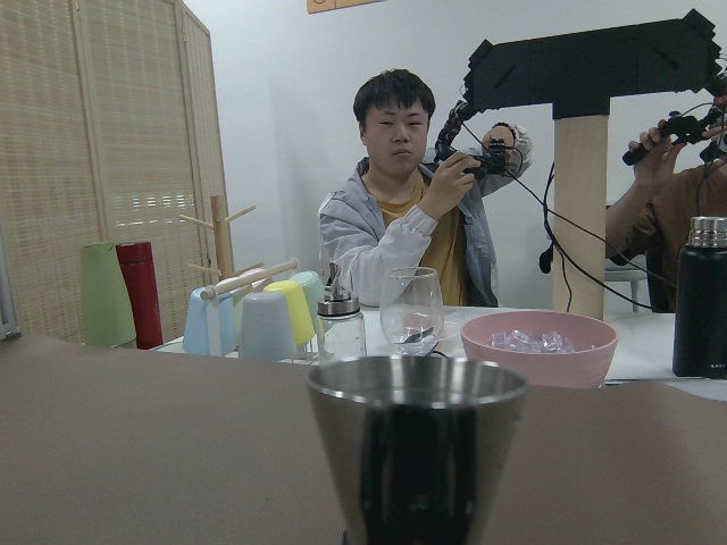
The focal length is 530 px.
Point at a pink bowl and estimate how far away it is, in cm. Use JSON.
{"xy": [582, 368], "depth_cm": 60.9}
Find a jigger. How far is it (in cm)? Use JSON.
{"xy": [417, 428], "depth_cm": 17.0}
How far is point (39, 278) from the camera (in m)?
1.33
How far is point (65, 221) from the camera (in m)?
1.41
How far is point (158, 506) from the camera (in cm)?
34.6
